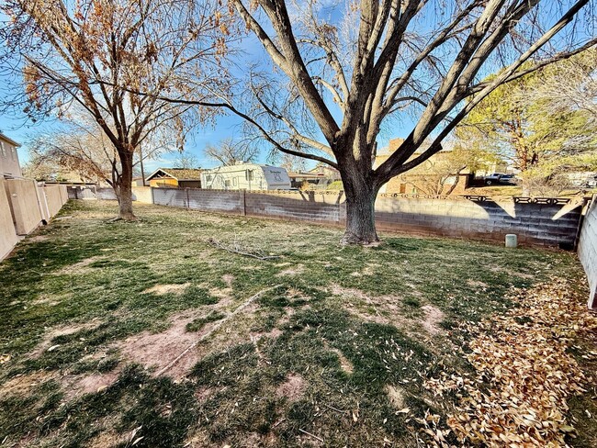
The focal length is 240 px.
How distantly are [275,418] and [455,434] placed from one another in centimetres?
98

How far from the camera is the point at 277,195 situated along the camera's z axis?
32.1 ft

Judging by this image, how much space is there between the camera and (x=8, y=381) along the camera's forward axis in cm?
156

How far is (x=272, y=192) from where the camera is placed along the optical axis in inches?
393

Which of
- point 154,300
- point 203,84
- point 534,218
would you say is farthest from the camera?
point 534,218

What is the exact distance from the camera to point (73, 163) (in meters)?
7.70

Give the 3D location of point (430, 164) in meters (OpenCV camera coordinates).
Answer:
(7.56, -3.40, 13.52)

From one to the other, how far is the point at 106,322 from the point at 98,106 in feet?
27.2

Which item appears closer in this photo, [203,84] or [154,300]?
[154,300]

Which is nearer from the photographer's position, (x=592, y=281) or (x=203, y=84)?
(x=592, y=281)

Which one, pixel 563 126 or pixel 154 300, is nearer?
pixel 154 300

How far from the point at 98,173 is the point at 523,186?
54.6ft

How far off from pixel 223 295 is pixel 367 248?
10.5 feet

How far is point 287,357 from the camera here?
5.96 ft

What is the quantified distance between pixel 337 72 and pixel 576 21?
344cm

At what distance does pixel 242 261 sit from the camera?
13.8ft

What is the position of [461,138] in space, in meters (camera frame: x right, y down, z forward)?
(7.70, -4.06, 11.12)

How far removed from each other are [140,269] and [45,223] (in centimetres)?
687

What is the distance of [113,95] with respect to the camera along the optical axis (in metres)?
6.55

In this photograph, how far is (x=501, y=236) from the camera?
588 cm

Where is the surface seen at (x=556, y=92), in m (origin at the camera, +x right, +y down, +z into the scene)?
(5.87, -3.00, 5.36)

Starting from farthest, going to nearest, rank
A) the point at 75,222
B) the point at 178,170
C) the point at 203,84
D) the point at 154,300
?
the point at 178,170 → the point at 75,222 → the point at 203,84 → the point at 154,300

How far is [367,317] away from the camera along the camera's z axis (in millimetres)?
2391
